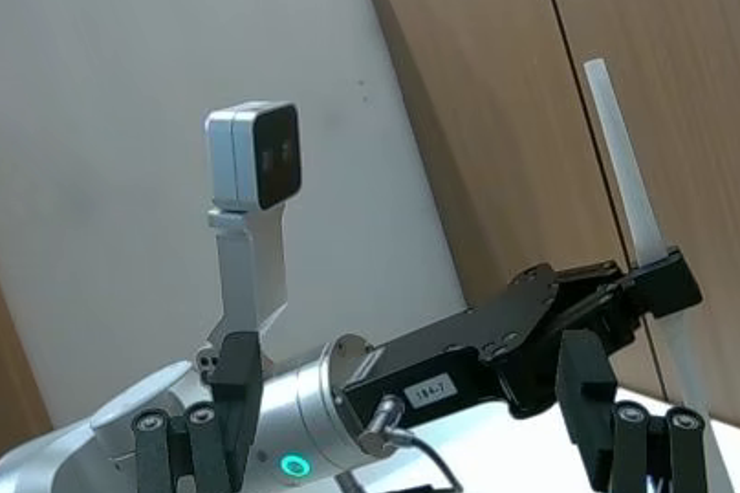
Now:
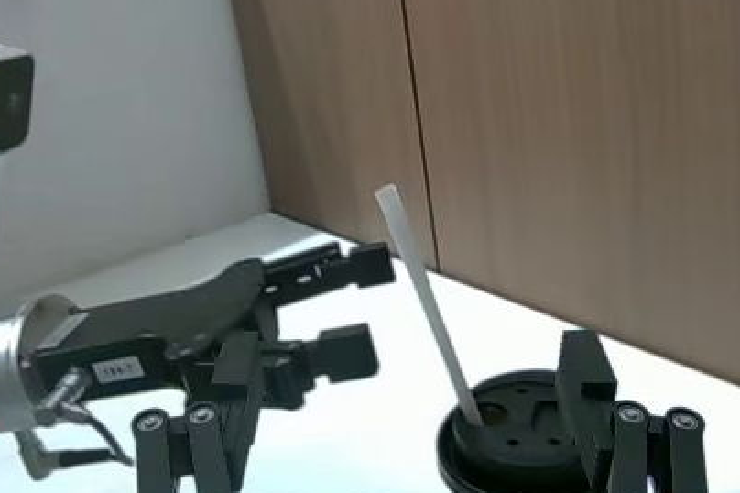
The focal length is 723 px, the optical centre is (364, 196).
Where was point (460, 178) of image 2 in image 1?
hidden
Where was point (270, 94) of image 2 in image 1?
[460, 220]
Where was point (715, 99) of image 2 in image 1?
out of view
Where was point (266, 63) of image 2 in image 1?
[454, 190]
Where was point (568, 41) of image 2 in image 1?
out of view
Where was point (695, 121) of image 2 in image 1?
out of view
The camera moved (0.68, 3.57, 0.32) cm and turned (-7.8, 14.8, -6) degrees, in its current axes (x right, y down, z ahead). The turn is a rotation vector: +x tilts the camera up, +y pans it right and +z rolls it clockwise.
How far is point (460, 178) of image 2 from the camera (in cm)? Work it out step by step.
In image 1: hidden, so can't triangulate
Depth ≈ 67.2 cm
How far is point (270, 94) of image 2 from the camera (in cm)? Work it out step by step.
In image 1: (460, 220)
Lens distortion: small
Corrected for the turn = (460, 220) rotated by (7.8, -14.8, 6) degrees = (274, 121)
Disparity in y = 121 - 94 = 27 px
Pixels from centre = 121 - 196 = -75 px
Depth = (focal length · move down - pixels from centre · move ahead) / disparity = (723 · 3.57 - (-75) · 0.32) / 27 = (2581.11 - (-24)) / 27 = 2605.11 / 27 = 96.5 cm
